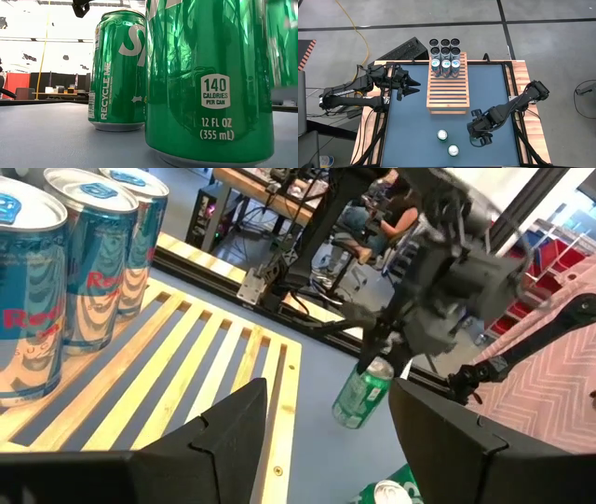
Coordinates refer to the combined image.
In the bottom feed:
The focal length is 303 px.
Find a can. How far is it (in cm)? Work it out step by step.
Position in the image: (362, 402)
Edges: (346, 381), (380, 403)
Size in pixels = sqrt((380 - 346)^2 + (403 - 381)^2) = 40 px
True size ≈ 6.4 cm
Distance from the camera = focal length * true size / size in pixels = 303 * 6.4 / 40 = 48.5 cm
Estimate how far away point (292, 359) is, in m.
0.387
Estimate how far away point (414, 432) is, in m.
0.087
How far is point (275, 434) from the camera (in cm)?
29.8
